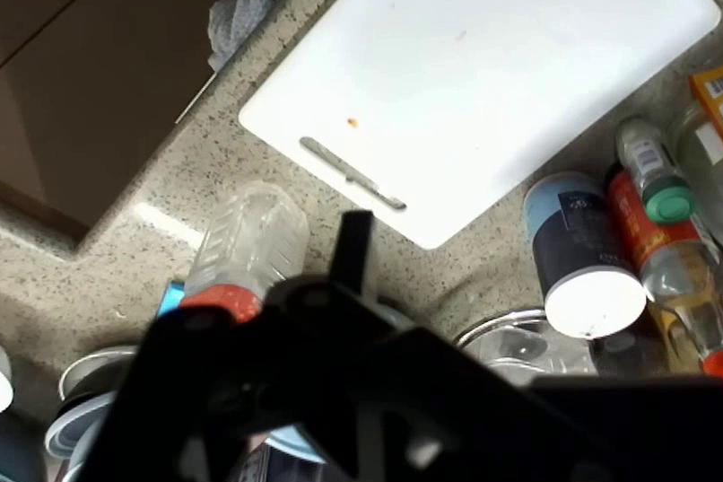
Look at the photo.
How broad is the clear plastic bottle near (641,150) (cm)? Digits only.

3.7

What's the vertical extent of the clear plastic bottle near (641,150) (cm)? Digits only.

11.6

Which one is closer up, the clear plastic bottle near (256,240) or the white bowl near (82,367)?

clear plastic bottle

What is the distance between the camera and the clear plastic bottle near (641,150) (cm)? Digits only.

59.4

